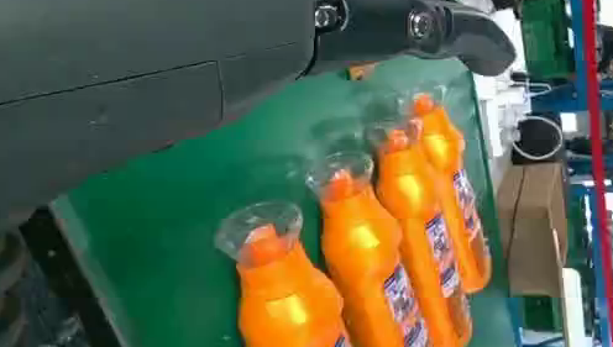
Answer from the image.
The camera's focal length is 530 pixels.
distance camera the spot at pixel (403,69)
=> 72 centimetres
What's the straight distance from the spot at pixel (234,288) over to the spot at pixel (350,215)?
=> 13 centimetres
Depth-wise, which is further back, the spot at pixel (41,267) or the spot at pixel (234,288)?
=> The spot at pixel (234,288)
